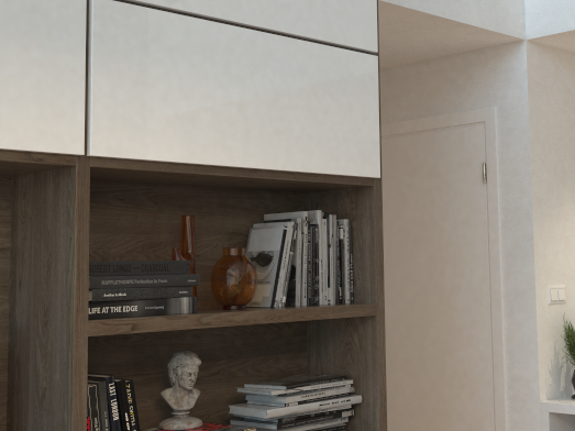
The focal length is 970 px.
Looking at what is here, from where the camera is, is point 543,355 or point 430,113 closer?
point 543,355

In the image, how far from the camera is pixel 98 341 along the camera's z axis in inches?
106

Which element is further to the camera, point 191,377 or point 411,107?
point 411,107

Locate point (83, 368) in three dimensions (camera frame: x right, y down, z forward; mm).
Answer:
(-462, 347, 2316)

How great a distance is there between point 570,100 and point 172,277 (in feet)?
8.19

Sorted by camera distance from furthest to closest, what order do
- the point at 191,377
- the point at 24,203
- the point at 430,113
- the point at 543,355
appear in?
1. the point at 430,113
2. the point at 543,355
3. the point at 191,377
4. the point at 24,203

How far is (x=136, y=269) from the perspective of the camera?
2481 mm

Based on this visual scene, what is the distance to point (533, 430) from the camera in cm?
408

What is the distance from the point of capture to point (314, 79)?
111 inches

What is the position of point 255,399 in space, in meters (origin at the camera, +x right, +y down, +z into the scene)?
(-0.09, 0.53, 2.87)

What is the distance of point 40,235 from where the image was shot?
244 cm

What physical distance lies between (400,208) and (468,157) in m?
0.47

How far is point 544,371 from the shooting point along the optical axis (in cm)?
409

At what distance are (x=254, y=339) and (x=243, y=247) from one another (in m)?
0.40

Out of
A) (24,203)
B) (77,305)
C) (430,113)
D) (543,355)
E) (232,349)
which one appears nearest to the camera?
(77,305)

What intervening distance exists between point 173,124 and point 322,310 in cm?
71

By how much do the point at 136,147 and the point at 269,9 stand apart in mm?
599

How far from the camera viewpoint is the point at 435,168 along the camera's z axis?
451 cm

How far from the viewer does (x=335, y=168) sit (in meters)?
2.85

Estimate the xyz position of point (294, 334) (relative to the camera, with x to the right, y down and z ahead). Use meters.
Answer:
(0.02, 0.38, 3.16)

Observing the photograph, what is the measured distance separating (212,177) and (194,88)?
26cm

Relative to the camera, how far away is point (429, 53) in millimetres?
4411

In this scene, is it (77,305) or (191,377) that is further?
(191,377)
